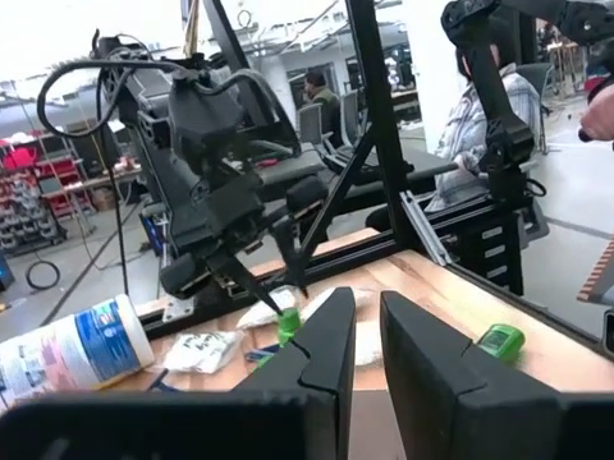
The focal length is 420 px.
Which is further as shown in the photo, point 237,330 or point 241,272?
point 237,330

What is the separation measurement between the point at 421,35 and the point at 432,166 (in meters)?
3.011

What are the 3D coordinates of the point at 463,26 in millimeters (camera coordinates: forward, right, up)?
(674, 261, 339)

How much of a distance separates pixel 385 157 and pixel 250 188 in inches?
14.30

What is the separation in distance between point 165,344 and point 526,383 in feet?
2.145

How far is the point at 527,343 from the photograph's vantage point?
0.428 metres

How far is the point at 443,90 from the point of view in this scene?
137.47 inches

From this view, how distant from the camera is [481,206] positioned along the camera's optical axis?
32.03 inches

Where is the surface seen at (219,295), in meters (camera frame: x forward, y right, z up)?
(0.696, -0.144, -0.110)

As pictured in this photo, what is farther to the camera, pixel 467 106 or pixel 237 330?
pixel 467 106

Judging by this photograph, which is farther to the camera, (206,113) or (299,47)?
(299,47)

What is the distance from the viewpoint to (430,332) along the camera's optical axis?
7.8 centimetres

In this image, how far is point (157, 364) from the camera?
23.32 inches

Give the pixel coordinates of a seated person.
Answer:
(477, 109)

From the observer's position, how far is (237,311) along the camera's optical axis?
687mm

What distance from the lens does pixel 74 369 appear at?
0.521 m

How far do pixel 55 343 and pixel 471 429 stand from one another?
58.8 centimetres

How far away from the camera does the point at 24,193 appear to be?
4762 mm
